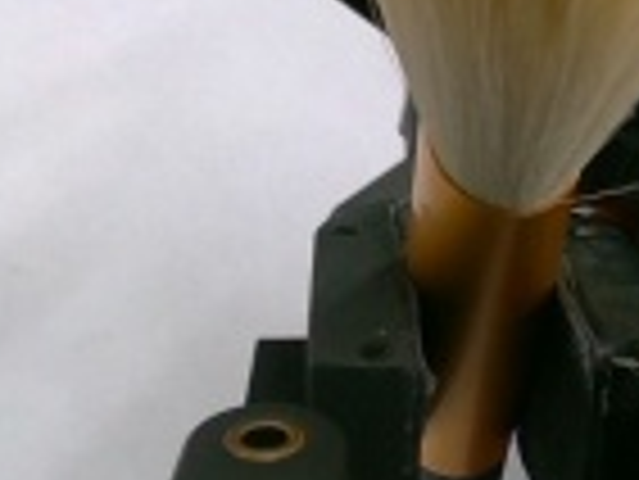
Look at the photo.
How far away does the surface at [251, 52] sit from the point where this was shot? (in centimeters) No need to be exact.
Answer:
48 cm
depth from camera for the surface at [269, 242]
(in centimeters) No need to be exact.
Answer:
39 cm
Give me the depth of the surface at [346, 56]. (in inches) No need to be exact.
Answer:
21 in
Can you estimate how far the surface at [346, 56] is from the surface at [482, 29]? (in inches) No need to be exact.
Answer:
18 in
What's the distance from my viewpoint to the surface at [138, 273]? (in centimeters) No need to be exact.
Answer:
34 cm
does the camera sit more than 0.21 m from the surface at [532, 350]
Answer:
No
